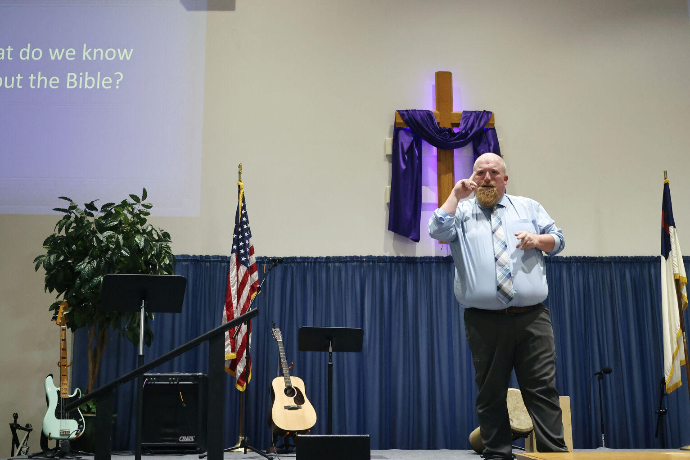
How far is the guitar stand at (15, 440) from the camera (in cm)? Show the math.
Opposite edges: (16, 412), (18, 455)
Real size ≈ 37.1 cm
Apparent size = √((18 - 16)² + (455 - 412)²) = 43 px
Focal length ≈ 630 px
Depth = focal length · real size / apparent size = 630 · 37.1 / 43 = 543.6 cm
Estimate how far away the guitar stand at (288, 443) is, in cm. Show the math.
Opposite edges: (266, 452), (309, 429)
Real size ≈ 40.4 cm
Apparent size = √((309 - 266)² + (452 - 429)²) = 49 px
Depth = focal length · real size / apparent size = 630 · 40.4 / 49 = 519.4 cm
